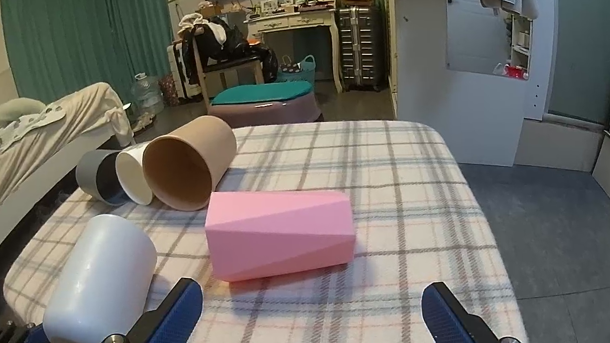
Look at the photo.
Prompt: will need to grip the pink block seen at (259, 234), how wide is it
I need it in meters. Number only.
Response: 0.056

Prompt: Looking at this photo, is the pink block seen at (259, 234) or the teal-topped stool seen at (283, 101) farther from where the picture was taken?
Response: teal-topped stool

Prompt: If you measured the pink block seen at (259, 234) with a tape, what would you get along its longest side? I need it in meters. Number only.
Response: 0.095

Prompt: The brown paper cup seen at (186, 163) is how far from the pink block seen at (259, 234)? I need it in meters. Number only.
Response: 0.221

